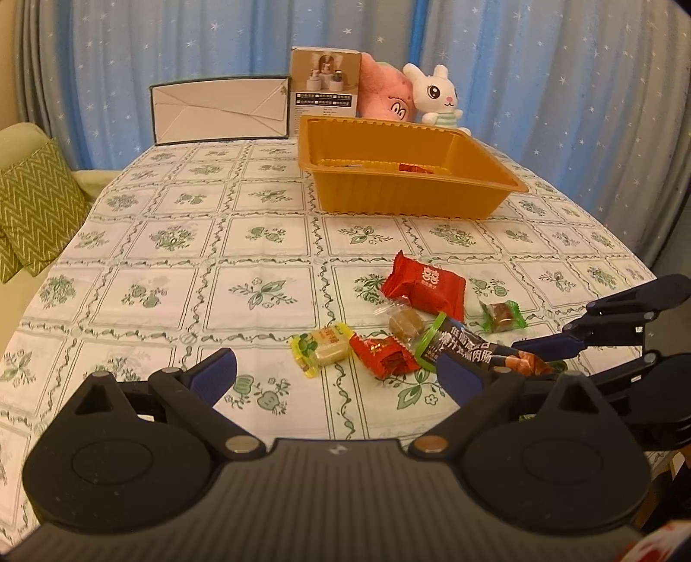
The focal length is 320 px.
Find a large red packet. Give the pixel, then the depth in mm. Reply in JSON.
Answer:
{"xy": [426, 283], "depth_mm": 241}

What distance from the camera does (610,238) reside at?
0.405 meters

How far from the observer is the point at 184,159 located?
47.2 centimetres

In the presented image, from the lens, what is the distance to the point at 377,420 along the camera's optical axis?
175 mm

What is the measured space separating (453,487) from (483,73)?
3.333ft

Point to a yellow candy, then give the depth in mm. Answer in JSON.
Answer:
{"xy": [322, 348], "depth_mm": 200}

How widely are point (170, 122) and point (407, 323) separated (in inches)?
22.69

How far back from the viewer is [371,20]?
649 millimetres

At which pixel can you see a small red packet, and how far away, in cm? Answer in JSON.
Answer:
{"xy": [385, 357], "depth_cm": 18.6}

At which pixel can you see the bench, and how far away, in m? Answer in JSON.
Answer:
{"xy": [173, 268], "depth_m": 0.264}

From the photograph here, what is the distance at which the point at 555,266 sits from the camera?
318 millimetres

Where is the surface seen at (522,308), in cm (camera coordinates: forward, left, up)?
(26.0, -16.9, -3.2)

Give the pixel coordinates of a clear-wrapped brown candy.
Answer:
(404,322)

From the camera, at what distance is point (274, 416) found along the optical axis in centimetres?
17.2

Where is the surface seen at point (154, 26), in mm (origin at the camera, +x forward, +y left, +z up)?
(673, 584, 787)

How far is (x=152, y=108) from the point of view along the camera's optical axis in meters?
0.489

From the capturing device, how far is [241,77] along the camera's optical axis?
500mm

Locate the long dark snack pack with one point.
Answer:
[471, 348]

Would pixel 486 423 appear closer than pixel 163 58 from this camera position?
Yes

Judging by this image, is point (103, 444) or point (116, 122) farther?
point (116, 122)

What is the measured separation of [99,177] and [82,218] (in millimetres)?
158

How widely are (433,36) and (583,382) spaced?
888mm

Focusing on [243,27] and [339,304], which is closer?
[339,304]
